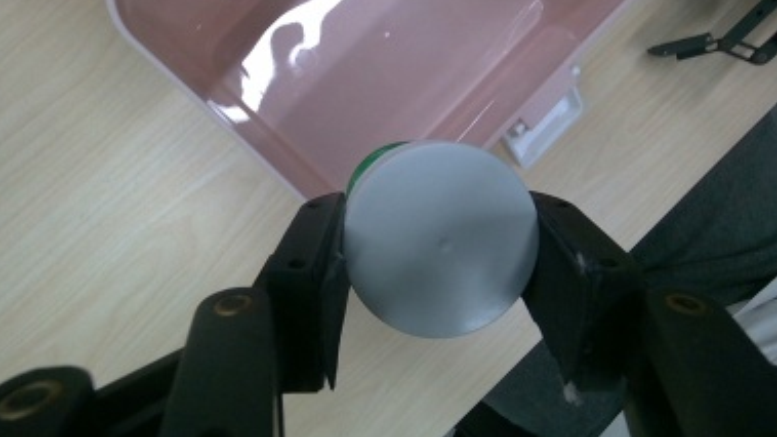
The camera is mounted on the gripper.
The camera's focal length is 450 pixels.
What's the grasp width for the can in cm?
3.9
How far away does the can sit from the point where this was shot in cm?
8.9
